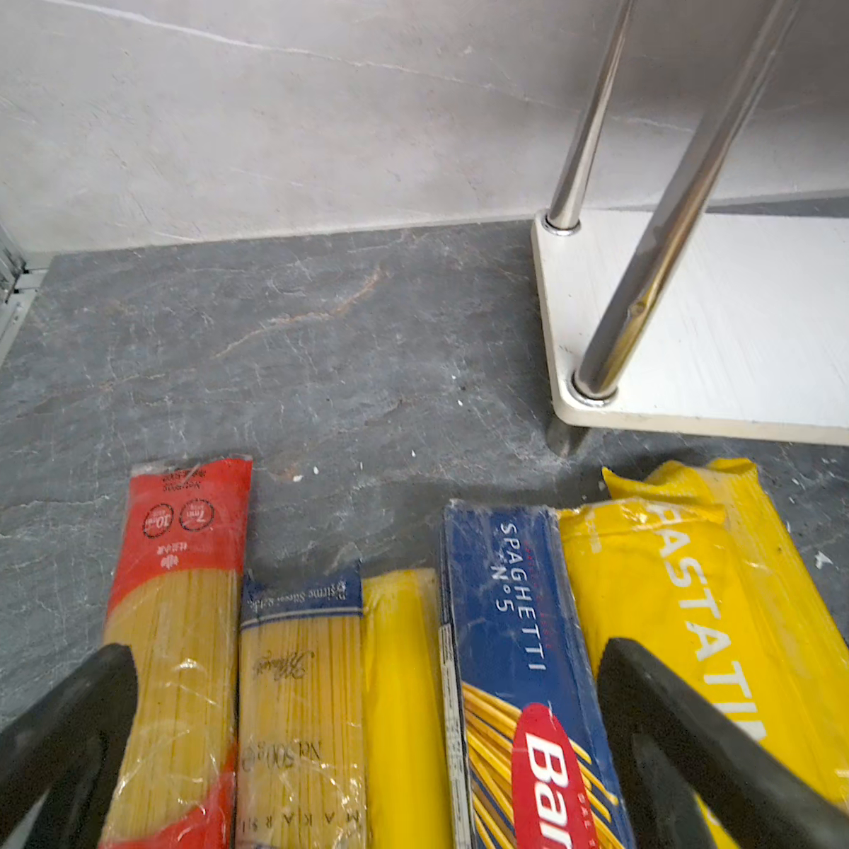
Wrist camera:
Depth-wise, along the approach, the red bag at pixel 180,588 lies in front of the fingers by 13.8 cm.
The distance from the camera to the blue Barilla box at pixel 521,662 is 21.8 cm.
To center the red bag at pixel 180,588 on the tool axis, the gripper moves 10.6 cm to the left and 12.2 cm down.
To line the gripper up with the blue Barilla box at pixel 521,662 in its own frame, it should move 7.1 cm to the right and 10.9 cm down.
